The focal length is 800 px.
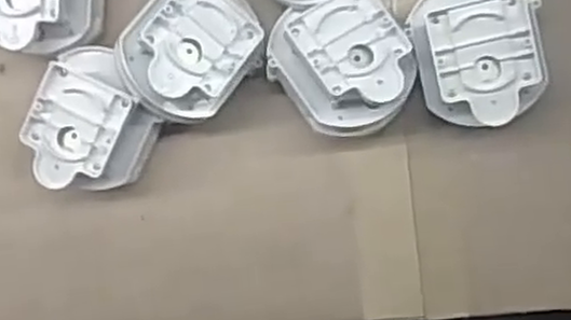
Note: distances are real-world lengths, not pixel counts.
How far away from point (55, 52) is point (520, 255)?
25.6 cm

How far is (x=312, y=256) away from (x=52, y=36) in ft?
0.573

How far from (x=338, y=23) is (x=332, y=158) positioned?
78mm

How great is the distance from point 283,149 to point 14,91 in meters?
0.149

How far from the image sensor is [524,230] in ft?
1.316

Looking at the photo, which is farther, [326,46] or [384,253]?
[384,253]

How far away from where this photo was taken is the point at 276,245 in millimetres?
432

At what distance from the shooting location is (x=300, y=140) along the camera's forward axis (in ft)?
1.365

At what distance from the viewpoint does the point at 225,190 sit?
432 mm

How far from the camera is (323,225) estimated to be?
42.0 cm

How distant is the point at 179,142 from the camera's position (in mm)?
428

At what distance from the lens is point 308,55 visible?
1.179 feet

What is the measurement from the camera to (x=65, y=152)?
1.277 ft

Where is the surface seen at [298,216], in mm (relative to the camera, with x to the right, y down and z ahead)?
(7, 30, 425)

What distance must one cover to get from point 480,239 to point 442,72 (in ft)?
0.320

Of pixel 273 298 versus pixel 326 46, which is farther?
pixel 273 298

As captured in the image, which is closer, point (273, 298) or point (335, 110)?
point (335, 110)

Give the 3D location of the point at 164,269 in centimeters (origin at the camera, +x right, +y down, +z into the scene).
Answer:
(-6.6, 6.0, 43.9)

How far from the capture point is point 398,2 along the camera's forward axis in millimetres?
407

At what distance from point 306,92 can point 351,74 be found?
27mm

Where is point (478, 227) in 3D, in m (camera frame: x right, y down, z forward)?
(0.098, 0.035, 0.407)
